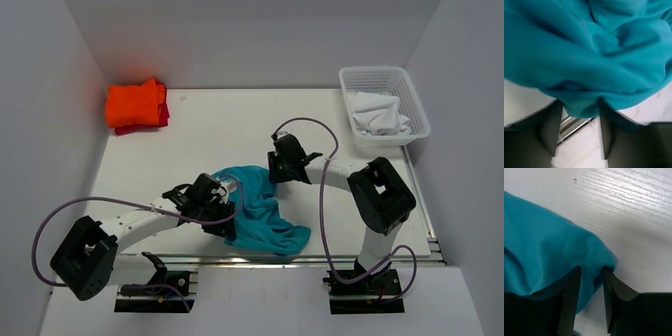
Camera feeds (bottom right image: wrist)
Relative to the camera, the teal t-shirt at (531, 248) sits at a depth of fifteen centimetres.
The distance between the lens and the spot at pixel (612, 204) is thirteen centimetres.
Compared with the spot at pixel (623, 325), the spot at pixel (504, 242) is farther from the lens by eleven centimetres.
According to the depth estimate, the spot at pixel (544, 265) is fourteen centimetres from the camera.
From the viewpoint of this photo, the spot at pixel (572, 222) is fifteen centimetres away.
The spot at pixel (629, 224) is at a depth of thirteen centimetres.
